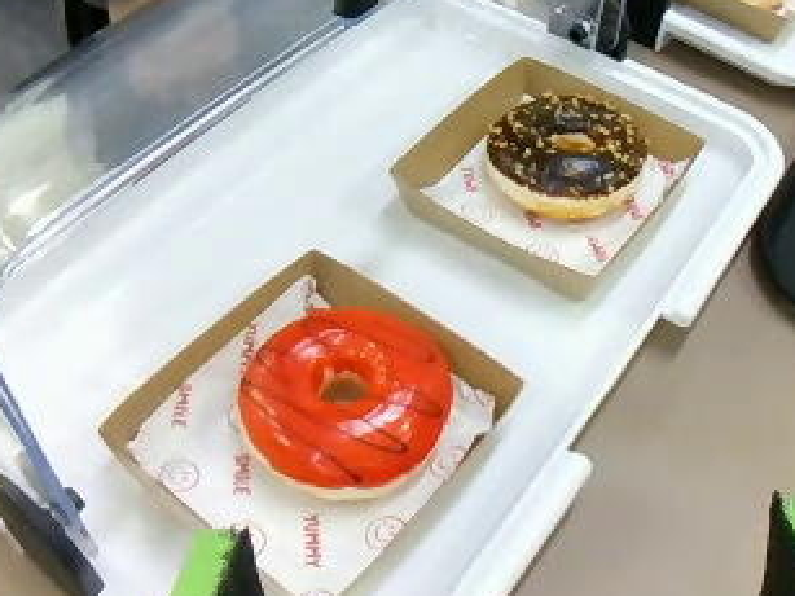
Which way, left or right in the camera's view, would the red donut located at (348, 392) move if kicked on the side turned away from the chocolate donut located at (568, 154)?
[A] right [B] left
A

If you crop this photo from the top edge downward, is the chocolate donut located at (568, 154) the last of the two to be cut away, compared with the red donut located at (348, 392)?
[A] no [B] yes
A

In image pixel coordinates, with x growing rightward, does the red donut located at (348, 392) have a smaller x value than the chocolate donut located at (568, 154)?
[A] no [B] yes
B

